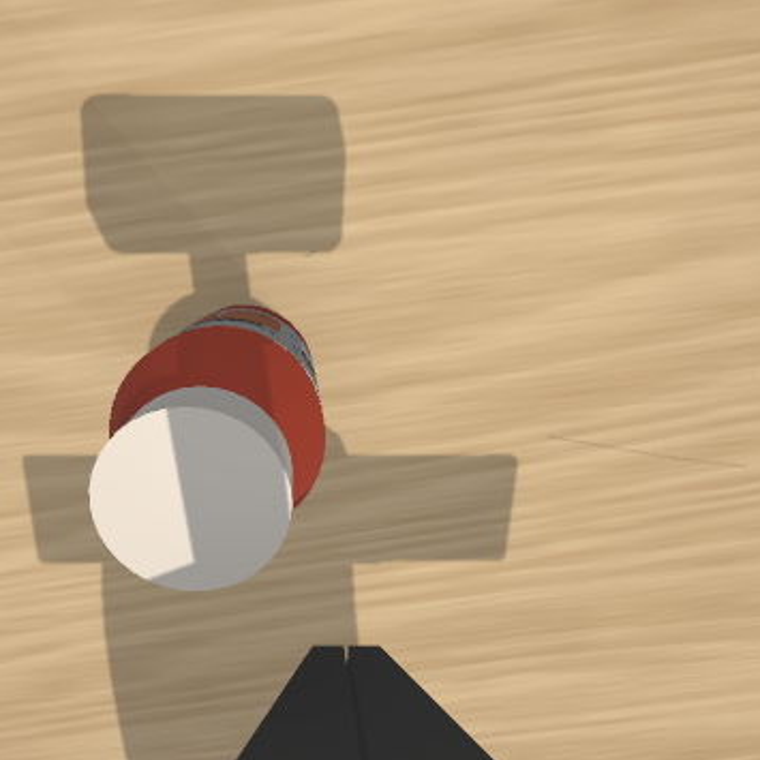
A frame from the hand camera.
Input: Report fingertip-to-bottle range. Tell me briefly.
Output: About 67 millimeters straight-line.
